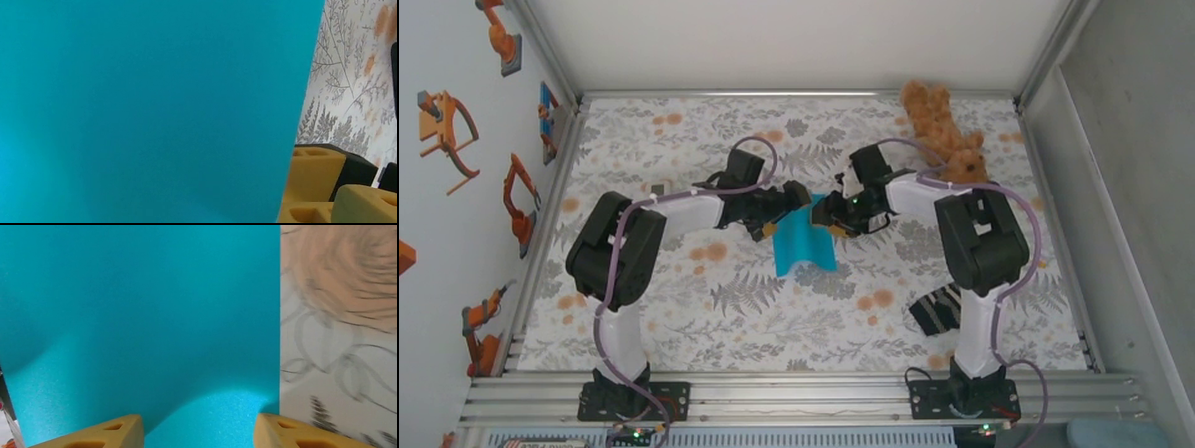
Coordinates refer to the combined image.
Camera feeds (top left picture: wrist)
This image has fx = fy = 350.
[INFO] planar fingertip move to the paper located at [121, 83]: Left 0.011 meters, up 0.025 meters.
[INFO] the paper located at [121, 83] ahead of fingertips along the approach axis: 0.022 meters.
